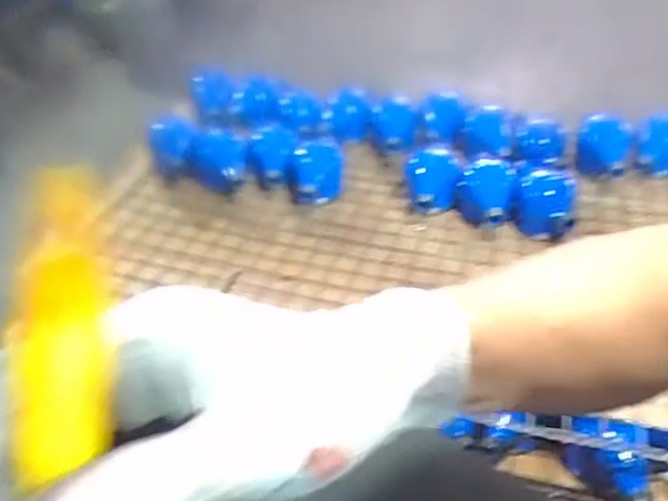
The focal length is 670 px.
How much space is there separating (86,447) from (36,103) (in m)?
1.618

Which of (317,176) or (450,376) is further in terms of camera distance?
(317,176)

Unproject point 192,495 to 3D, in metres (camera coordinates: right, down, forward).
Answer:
(-0.034, 0.060, 0.163)

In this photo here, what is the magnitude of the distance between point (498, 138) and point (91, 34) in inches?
48.40

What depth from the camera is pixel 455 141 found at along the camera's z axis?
1080 mm

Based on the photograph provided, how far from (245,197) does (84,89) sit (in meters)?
0.872

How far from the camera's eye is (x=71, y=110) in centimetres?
163.3

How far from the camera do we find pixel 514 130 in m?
1.043

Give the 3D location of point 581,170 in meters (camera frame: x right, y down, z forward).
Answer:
(0.382, -0.123, 1.030)

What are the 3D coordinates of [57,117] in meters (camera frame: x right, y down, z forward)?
(-0.666, -0.320, 1.610)

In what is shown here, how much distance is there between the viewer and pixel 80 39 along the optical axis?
1750 millimetres

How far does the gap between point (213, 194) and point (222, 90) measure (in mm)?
275

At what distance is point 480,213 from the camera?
0.942 metres

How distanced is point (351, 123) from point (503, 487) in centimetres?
85.0

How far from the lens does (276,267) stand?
2.970ft

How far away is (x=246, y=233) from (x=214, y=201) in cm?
9.1

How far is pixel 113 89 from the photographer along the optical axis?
1.701 m

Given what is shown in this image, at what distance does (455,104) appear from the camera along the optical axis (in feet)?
3.708

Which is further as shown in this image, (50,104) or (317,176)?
(50,104)

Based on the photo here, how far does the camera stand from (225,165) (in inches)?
40.42

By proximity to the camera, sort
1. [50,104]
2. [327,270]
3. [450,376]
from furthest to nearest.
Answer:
1. [50,104]
2. [327,270]
3. [450,376]

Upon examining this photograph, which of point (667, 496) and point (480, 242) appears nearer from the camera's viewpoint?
point (667, 496)

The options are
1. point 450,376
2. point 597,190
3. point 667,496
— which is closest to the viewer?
point 450,376
